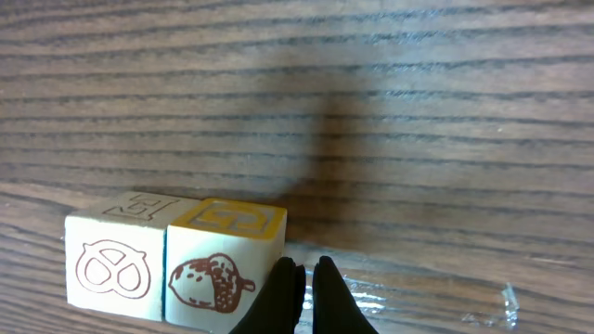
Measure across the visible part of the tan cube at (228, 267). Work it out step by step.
Physical span ≈ 2.9 cm
Endpoints: (166, 260), (268, 272)
Span in pixels = √((268 - 166)² + (272 - 260)²) = 103 px
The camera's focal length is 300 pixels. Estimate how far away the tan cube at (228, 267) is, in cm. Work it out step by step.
Depth = focal length · physical span / span in pixels = 300 · 2.9 / 103 = 8.4 cm
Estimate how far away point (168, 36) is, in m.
0.103
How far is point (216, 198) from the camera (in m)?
0.110
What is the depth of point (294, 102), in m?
0.102
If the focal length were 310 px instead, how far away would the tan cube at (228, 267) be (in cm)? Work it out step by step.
Depth = focal length · physical span / span in pixels = 310 · 2.9 / 103 = 8.7 cm
